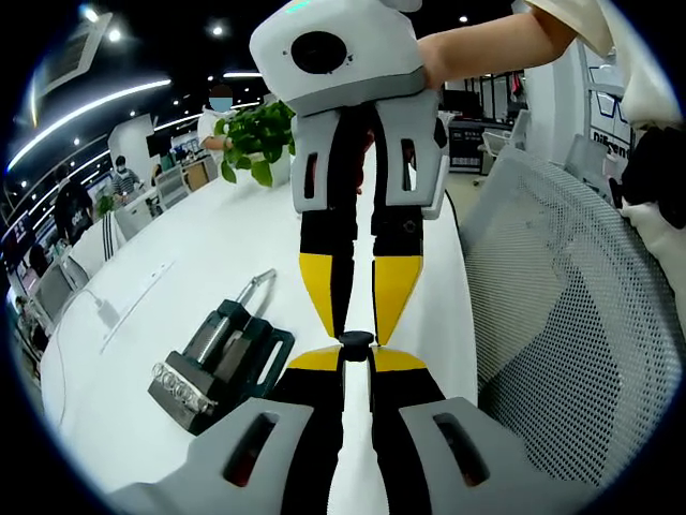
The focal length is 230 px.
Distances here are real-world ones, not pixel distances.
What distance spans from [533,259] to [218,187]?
45.44 inches

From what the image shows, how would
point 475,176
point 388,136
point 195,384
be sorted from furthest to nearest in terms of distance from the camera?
point 475,176
point 195,384
point 388,136

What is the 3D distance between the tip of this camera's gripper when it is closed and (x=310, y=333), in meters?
0.125

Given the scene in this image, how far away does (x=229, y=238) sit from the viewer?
44.4 cm

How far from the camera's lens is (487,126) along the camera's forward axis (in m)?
1.824

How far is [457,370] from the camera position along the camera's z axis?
16.7 cm

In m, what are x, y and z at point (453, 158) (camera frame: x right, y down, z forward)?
(1.182, -1.065, 2.293)

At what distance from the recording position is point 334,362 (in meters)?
0.089

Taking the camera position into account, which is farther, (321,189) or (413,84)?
(321,189)

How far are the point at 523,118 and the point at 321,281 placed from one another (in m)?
1.935

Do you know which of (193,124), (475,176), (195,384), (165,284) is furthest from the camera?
(193,124)

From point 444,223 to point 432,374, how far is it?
268 millimetres

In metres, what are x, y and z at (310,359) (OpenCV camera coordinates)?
(-0.018, 0.047, 0.088)

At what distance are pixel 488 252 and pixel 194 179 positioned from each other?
210.02 inches

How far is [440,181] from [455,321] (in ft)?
0.566

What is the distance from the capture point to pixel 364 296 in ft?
0.859

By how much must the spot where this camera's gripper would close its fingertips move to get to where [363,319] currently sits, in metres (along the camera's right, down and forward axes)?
(0.009, 0.015, 0.119)

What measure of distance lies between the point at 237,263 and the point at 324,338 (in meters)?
0.229

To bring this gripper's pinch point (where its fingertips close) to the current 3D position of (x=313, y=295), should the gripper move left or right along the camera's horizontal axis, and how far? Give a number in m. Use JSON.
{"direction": "left", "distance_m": 0.024}

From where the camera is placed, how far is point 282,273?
0.320 metres

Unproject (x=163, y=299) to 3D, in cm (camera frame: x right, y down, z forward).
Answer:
(-34.3, 9.0, 30.0)

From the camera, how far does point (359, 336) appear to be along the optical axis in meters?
0.114

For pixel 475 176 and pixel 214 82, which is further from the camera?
pixel 214 82

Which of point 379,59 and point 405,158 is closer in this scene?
point 379,59

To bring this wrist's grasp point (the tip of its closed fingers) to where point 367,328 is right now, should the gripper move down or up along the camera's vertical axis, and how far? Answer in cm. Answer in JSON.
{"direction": "down", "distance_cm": 2.3}

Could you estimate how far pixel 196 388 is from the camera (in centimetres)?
13.0

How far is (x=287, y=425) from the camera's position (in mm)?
47
